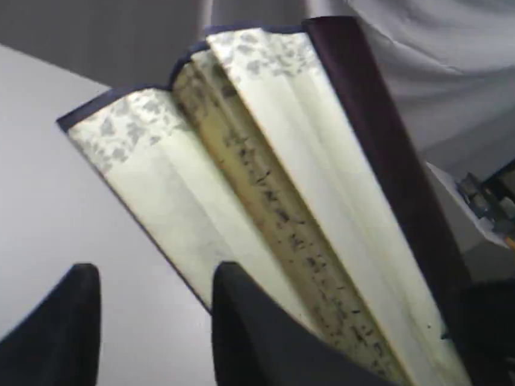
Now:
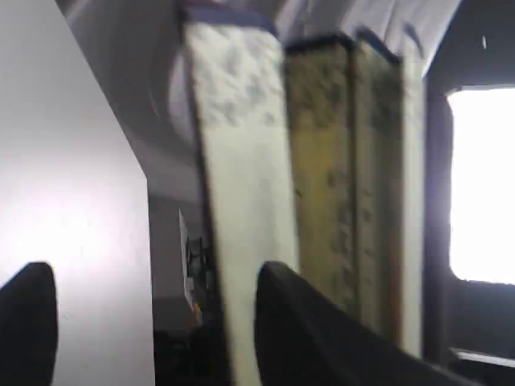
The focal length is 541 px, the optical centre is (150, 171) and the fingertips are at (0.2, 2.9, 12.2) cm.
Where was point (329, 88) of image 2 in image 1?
[195, 90]
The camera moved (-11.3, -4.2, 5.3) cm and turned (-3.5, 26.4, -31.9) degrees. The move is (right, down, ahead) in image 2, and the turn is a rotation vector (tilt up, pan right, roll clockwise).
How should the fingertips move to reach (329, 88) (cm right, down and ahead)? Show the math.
Match in image 1: (195, 90)
Lens distortion: small
Without the rotation = (195, 90) rotated by (3.5, -26.4, 31.9) degrees = (-2, 19)
Disparity in x = -2 - 329 = -331 px
Pixels from centre = -2 - 150 = -152 px
Depth = (focal length * move right - pixels from centre * move ahead) / disparity = (541 * (-11.3) - (-152) * 5.3) / (-331) = (-6113.3 - (-805.6)) / (-331) = -5307.7 / (-331) = 16.0 cm
Right of the camera = (x - centre x) * depth / focal length = (329 - 150) * 16.0 / 541 = 5.3 cm
Down from the camera = (y - centre y) * depth / focal length = (88 - 171) * 16.0 / 541 = -2.5 cm
Offset = (right, down, depth) - fingertips = (5.3, -2.5, 16.0) - (0.2, 2.9, 12.2) = (5.1, -5.4, 3.8) cm
Would the fingertips close on that exact spot? no
